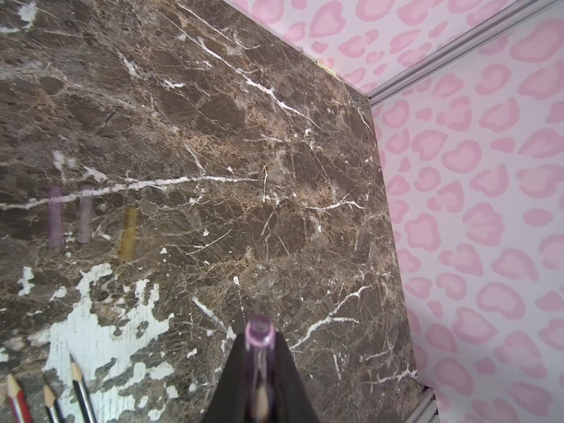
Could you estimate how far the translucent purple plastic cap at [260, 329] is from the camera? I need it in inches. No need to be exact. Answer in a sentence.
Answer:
The translucent purple plastic cap at [260, 329] is at a depth of 3 inches.
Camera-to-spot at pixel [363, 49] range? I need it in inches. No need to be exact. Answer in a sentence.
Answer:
Measured from the camera, the spot at pixel [363, 49] is 22 inches away.
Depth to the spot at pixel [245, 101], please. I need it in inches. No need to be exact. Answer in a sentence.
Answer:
In this image, the depth of the spot at pixel [245, 101] is roughly 14 inches.
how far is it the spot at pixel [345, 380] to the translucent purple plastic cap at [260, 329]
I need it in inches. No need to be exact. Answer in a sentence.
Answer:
The distance of the spot at pixel [345, 380] from the translucent purple plastic cap at [260, 329] is about 16 inches.
